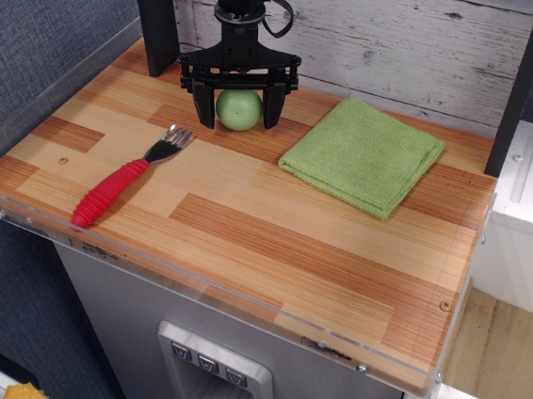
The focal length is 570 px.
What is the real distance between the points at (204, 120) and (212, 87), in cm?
3.6
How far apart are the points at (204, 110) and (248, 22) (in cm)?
9.6
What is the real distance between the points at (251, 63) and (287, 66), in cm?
3.1
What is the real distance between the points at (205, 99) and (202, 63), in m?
0.032
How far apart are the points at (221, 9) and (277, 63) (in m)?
0.066
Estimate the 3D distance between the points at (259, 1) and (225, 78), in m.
0.076
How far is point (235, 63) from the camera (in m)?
0.467
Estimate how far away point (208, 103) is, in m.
0.490
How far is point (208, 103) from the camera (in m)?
0.491
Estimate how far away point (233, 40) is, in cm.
45.2
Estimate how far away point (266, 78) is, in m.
0.490
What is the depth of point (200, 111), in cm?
49.7
